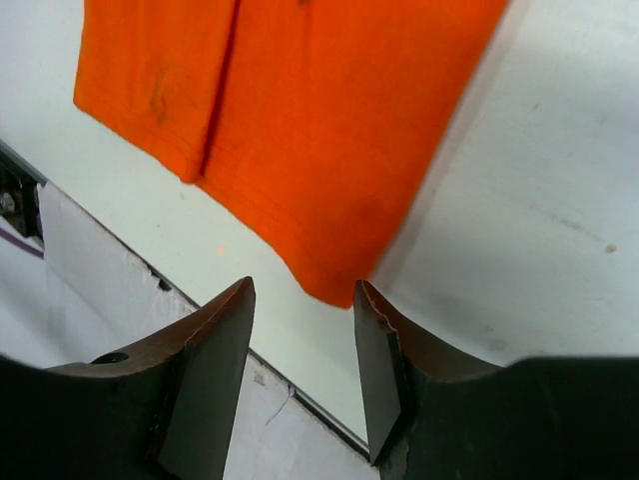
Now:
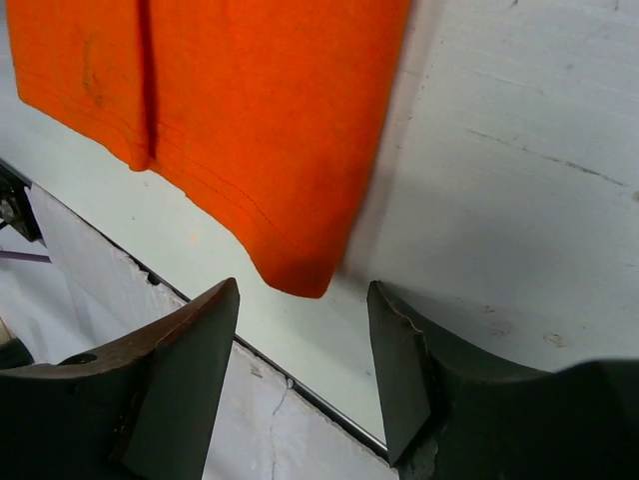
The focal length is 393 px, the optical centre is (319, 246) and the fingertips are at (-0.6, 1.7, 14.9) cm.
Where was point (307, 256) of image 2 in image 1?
[344, 272]
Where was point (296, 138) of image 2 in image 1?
[348, 176]
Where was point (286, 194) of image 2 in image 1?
[335, 219]
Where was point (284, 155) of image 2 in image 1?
[334, 188]
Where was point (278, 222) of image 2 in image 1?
[325, 241]
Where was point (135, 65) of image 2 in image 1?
[208, 96]
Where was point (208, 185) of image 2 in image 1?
[255, 204]
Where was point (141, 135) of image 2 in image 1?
[198, 154]
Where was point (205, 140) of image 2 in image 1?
[260, 166]
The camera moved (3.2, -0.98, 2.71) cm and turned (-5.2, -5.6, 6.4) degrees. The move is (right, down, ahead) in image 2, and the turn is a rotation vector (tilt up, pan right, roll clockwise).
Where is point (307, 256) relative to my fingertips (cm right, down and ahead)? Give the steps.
Match in image 1: (344, 272)
Lens distortion: small
Without the rotation = (344, 272) rotated by (5.2, 5.6, -6.4) degrees = (384, 231)
Disparity in x = 384 - 307 = 77 px
Pixels from centre = 384 - 319 = 65 px
Depth = (focal length * move right - pixels from centre * move ahead) / disparity = (393 * 3.2 - 65 * 2.71) / 77 = (1257.6 - 176.15) / 77 = 1081.45 / 77 = 14.0 cm
Right of the camera = (x - centre x) * depth / focal length = (307 - 319) * 14.0 / 393 = -0.4 cm
Down from the camera = (y - centre y) * depth / focal length = (256 - 246) * 14.0 / 393 = 0.4 cm
Offset = (right, down, depth) - fingertips = (-0.4, 0.4, 14.0) - (-0.6, 1.7, 14.9) = (0.2, -1.3, -0.9) cm
Is that point where the fingertips would close? maybe
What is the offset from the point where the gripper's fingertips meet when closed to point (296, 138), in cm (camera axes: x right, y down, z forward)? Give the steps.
Match in image 1: (348, 176)
Lens distortion: small
Without the rotation = (348, 176) rotated by (5.2, 5.6, -6.4) degrees = (378, 132)
Disparity in x = 378 - 296 = 82 px
Pixels from centre = 378 - 319 = 59 px
Depth = (focal length * move right - pixels from centre * move ahead) / disparity = (393 * 3.2 - 59 * 2.71) / 82 = (1257.6 - 159.89) / 82 = 1097.71 / 82 = 13.4 cm
Right of the camera = (x - centre x) * depth / focal length = (296 - 319) * 13.4 / 393 = -0.8 cm
Down from the camera = (y - centre y) * depth / focal length = (138 - 246) * 13.4 / 393 = -3.7 cm
Offset = (right, down, depth) - fingertips = (-0.8, -3.7, 13.4) - (-0.6, 1.7, 14.9) = (-0.2, -5.4, -1.5) cm
Is that point where the fingertips would close? no
